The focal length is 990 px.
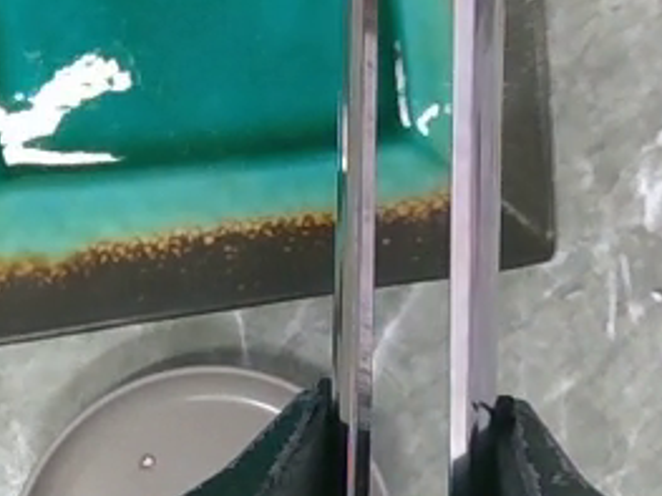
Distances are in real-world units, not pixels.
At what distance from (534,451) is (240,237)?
0.195 metres

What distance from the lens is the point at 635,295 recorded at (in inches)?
13.48

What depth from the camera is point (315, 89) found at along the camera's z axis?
0.307 meters

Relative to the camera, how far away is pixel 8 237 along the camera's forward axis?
291 mm

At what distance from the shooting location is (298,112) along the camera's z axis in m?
0.306

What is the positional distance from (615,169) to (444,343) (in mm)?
85

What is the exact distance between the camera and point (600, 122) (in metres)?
0.334

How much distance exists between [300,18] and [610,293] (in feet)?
0.464

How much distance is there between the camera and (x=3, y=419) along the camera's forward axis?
312 millimetres

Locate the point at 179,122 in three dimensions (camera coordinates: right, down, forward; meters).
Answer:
(-0.043, -0.037, 0.301)

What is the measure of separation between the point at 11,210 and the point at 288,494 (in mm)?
211

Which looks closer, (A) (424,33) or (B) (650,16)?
(A) (424,33)

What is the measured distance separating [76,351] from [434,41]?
14.6cm

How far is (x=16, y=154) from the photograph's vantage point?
29.4cm

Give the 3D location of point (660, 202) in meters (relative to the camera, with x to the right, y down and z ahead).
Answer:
(0.117, -0.016, 0.340)

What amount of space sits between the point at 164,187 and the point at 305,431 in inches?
7.26

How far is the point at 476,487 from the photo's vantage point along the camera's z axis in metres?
0.124

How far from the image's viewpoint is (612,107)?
334mm

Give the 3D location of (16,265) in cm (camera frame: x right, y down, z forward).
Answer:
(-8.7, 0.5, 29.0)
